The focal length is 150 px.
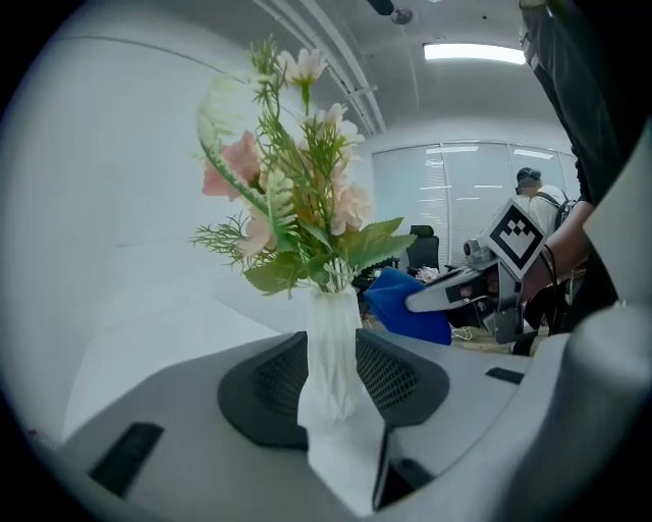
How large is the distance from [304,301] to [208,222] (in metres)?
0.954

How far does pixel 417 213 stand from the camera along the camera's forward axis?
1973mm

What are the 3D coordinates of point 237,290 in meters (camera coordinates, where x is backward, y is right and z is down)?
(-0.803, -0.537, 0.174)

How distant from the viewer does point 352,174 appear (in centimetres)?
222.9

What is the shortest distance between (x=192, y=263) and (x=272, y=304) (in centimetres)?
58.1

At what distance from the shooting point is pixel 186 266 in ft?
1.865

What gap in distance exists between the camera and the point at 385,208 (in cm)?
216.0

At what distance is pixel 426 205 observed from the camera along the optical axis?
74.52 inches

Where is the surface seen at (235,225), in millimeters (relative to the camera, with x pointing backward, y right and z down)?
(-802, -552, -198)

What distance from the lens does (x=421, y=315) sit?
0.529ft

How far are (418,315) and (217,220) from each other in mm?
933

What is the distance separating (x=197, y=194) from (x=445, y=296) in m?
0.986

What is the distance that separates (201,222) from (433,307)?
36.60 inches

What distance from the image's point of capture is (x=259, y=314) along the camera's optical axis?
3.016ft

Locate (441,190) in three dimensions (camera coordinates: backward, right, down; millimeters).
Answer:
(-1749, 1519, -961)

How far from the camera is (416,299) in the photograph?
0.160 metres

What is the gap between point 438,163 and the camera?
1.681m
